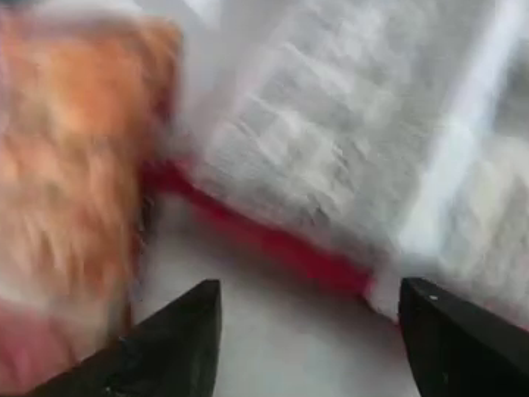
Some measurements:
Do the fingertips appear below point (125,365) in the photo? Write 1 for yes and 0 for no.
0

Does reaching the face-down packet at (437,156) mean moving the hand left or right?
right

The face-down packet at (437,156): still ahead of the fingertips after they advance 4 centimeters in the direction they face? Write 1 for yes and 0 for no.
0

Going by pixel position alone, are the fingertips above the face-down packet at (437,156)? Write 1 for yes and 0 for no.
0

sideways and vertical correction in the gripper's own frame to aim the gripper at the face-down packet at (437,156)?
right 3.1 centimeters / up 2.9 centimeters

